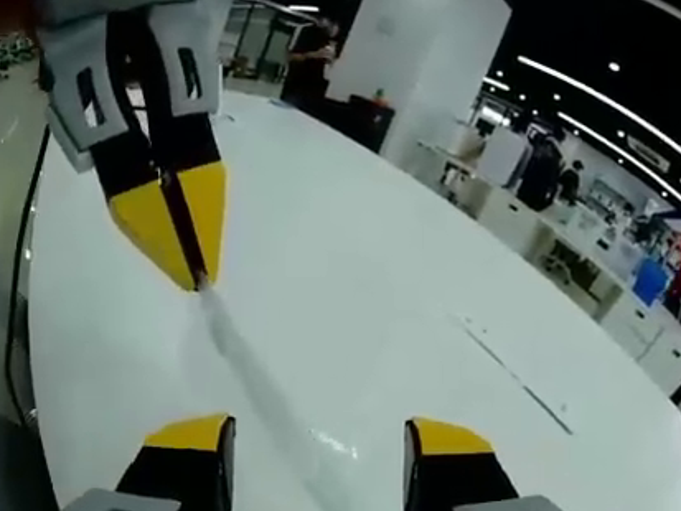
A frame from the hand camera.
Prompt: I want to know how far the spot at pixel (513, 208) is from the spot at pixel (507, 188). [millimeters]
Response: 190

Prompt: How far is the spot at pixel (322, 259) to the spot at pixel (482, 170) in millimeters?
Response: 2087

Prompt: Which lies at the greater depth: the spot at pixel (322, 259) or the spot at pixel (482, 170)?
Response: spot at pixel (482, 170)

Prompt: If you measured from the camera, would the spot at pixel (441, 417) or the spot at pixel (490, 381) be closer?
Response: spot at pixel (441, 417)

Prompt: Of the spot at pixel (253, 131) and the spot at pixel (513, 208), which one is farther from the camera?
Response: spot at pixel (513, 208)

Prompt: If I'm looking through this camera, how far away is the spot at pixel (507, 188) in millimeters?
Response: 2209

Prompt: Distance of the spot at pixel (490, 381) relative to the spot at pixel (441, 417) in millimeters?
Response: 130

